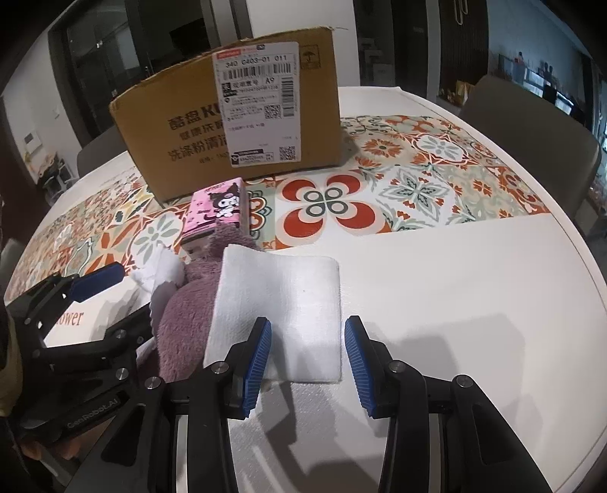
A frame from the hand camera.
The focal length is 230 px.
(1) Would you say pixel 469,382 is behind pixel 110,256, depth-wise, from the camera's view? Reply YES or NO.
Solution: NO
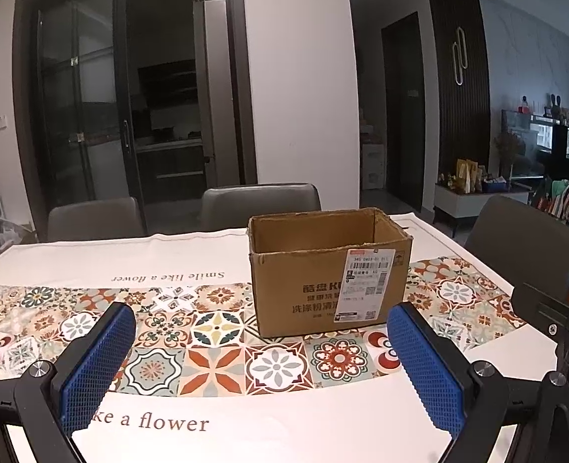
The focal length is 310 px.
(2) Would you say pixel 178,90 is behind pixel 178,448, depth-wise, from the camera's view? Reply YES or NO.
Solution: YES
